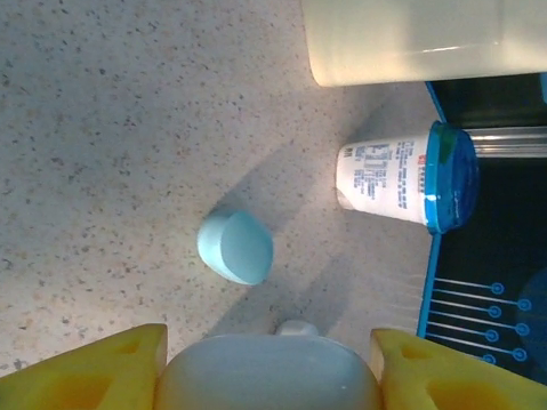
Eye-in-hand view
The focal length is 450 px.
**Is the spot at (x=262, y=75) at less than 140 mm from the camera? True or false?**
False

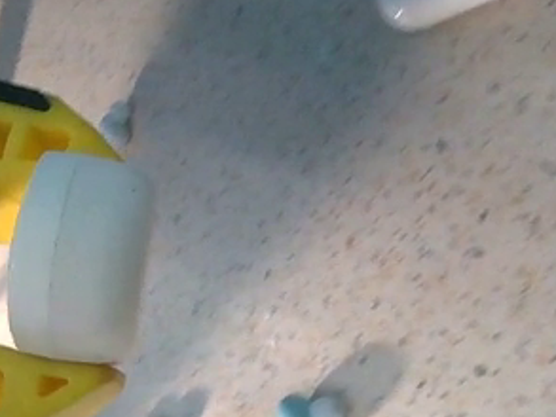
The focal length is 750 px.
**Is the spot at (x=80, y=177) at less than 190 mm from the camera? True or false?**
True

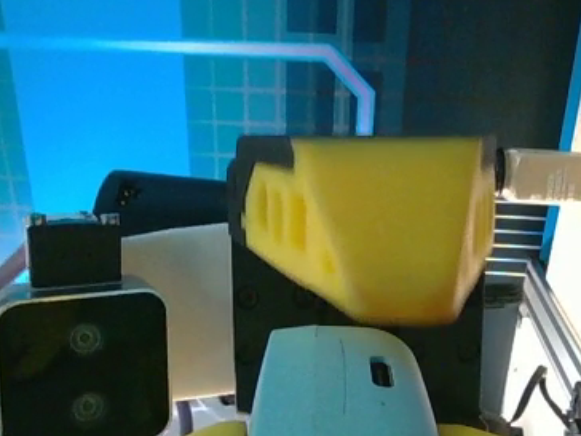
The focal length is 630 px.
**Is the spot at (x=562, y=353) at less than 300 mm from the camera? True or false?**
False

